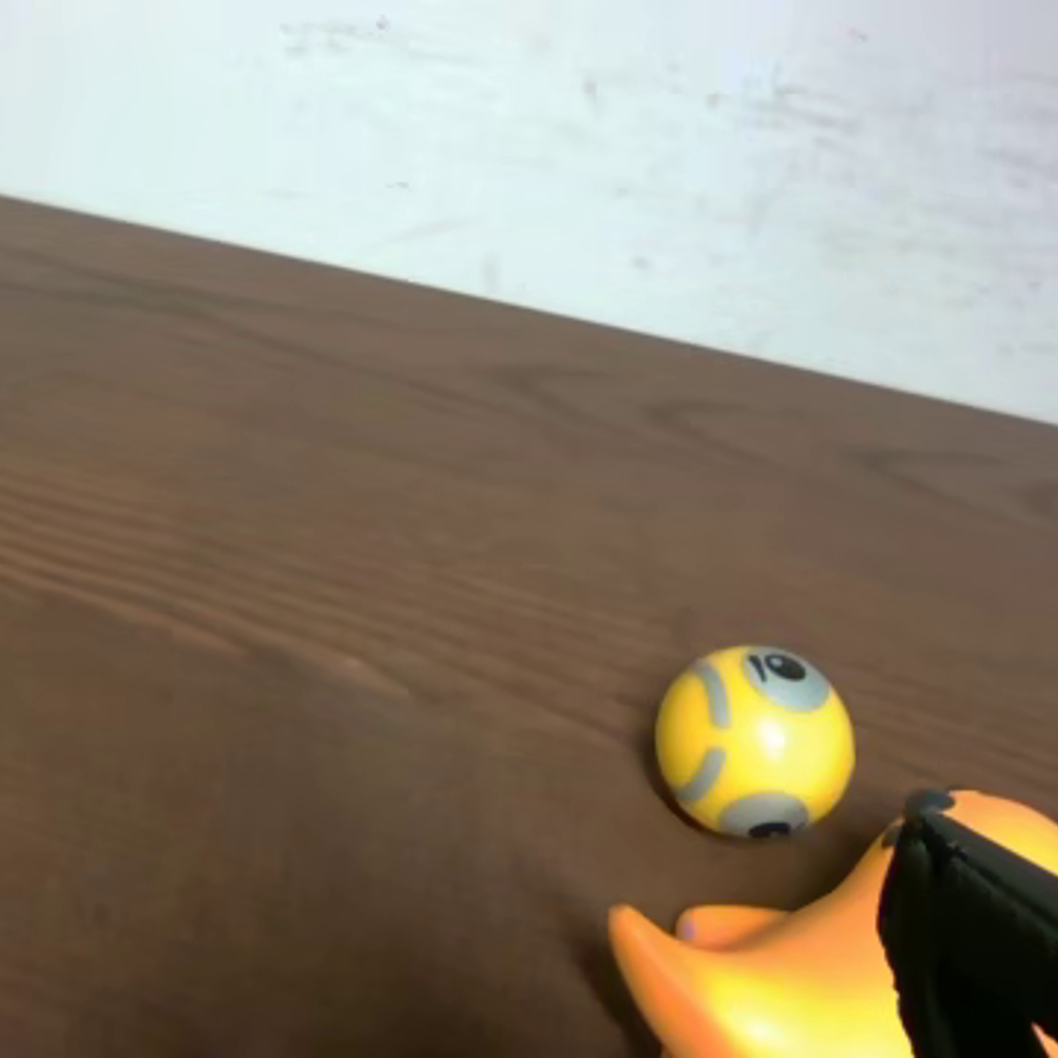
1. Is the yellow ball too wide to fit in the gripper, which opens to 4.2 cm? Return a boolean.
True
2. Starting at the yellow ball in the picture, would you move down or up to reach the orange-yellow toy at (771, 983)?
Down
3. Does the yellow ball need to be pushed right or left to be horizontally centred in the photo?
Left
